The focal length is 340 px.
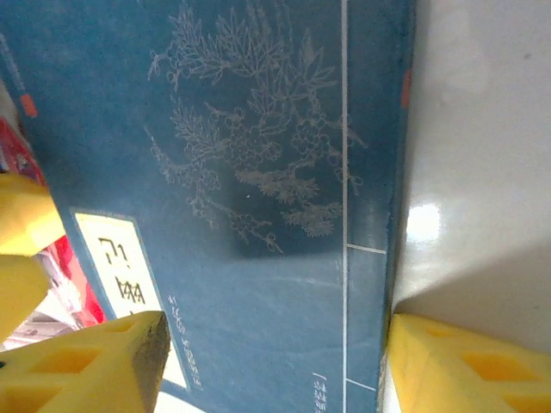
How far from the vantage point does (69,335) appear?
7.5cm

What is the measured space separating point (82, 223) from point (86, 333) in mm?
69

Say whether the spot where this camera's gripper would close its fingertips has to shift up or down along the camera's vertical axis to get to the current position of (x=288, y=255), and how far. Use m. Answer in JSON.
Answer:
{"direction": "up", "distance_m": 0.021}

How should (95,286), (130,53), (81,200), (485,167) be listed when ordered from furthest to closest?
(95,286) > (81,200) > (130,53) > (485,167)

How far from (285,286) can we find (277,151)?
0.129ft

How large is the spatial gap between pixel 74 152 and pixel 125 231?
0.102ft

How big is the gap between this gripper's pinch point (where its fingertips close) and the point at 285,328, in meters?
0.009

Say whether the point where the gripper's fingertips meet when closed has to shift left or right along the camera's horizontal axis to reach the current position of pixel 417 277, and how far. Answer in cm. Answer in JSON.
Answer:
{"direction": "right", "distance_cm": 3.4}

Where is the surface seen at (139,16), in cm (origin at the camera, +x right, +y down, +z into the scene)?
(-3.1, -4.4, 7.8)

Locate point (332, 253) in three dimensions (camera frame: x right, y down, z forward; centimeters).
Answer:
(1.4, 1.1, 8.1)

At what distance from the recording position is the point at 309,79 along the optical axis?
0.215ft

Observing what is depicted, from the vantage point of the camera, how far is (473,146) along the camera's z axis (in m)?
0.063

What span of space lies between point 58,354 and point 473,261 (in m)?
0.090

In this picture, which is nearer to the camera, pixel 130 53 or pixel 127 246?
pixel 130 53

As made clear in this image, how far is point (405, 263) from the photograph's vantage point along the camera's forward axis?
0.082 m

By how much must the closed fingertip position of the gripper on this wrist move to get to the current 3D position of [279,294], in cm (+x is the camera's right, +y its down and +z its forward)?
(0.0, -0.8, 0.3)

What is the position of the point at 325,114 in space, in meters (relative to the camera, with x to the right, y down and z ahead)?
(0.010, -0.018, 0.067)

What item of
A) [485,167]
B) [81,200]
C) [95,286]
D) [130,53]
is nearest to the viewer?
[485,167]

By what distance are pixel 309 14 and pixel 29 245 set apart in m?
0.146

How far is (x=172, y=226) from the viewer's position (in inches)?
4.20

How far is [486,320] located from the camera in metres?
0.077

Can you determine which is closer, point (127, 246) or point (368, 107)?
point (368, 107)

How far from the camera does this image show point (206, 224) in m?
0.099

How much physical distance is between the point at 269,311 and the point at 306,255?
2.7cm

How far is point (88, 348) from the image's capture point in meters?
0.072

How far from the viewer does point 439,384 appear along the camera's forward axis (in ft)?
0.211

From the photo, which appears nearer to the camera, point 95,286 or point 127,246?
point 127,246
